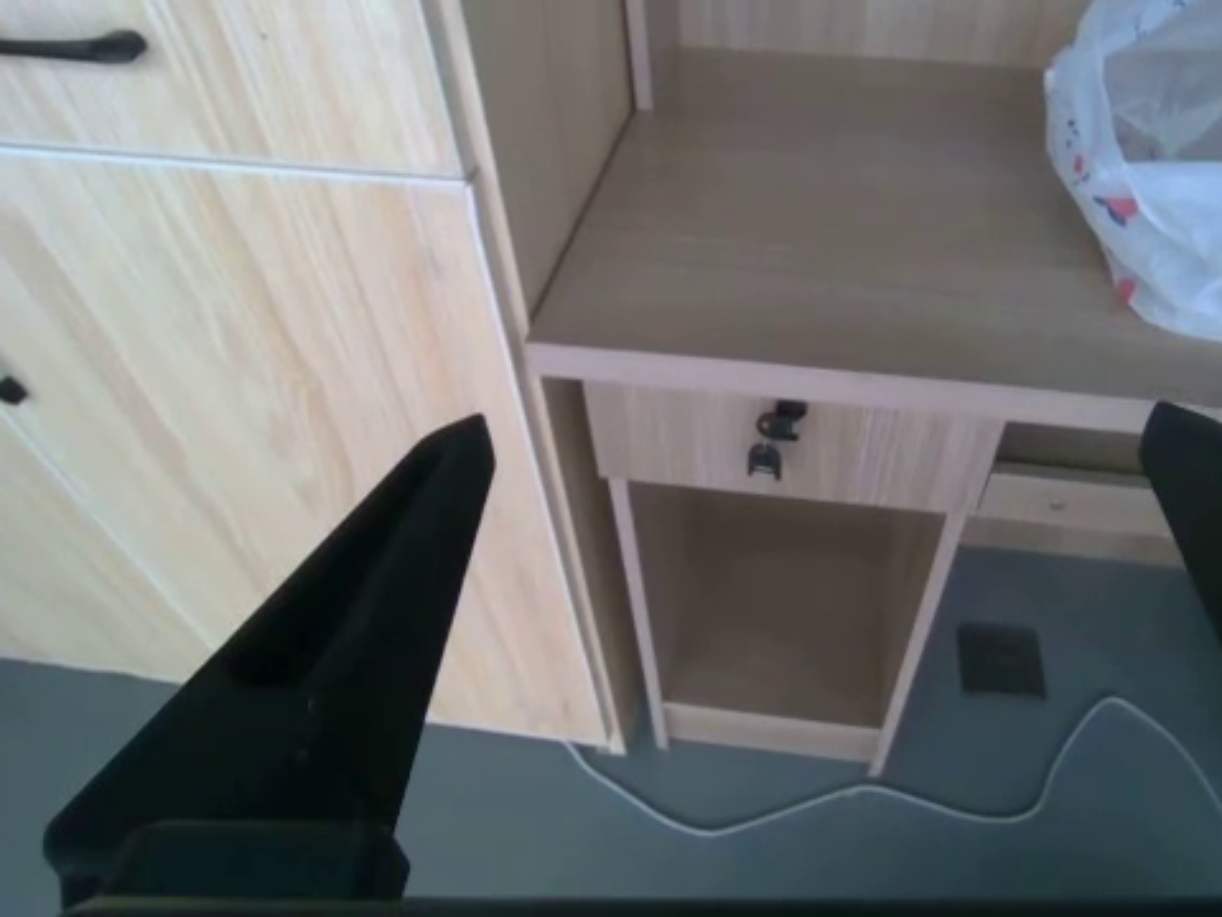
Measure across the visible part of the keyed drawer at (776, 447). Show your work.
Physical size: about 27.4 cm
Edges: (595, 431), (988, 467)
Size in pixels = sqrt((988 - 595)^2 + (467 - 431)^2) = 395 px
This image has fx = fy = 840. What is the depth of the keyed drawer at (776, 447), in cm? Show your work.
Distance = focal length * physical size / size in pixels = 840 * 27.4 / 395 = 58.3 cm
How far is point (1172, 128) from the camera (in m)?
0.621
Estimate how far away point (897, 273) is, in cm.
57.9
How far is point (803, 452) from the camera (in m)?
0.581
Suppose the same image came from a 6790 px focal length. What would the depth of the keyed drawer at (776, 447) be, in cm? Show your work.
Distance = focal length * physical size / size in pixels = 6790 * 27.4 / 395 = 471.0 cm
